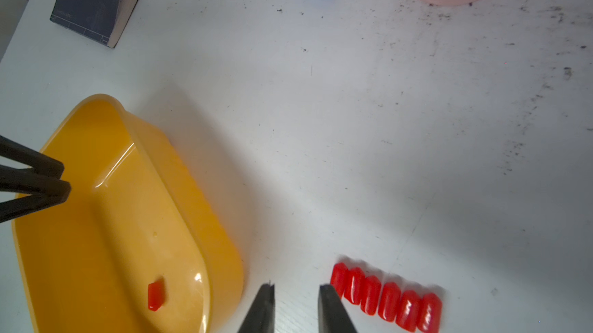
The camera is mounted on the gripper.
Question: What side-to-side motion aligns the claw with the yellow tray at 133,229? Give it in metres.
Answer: For the yellow tray at 133,229: 0.176 metres to the left.

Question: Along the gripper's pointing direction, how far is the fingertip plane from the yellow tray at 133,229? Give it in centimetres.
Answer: About 13.5 centimetres along the axis.

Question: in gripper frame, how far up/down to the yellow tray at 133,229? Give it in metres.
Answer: For the arm to point straight at the yellow tray at 133,229, its up/down shift in the gripper's own frame is 0.085 metres down.

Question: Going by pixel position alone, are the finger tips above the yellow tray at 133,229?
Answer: No.

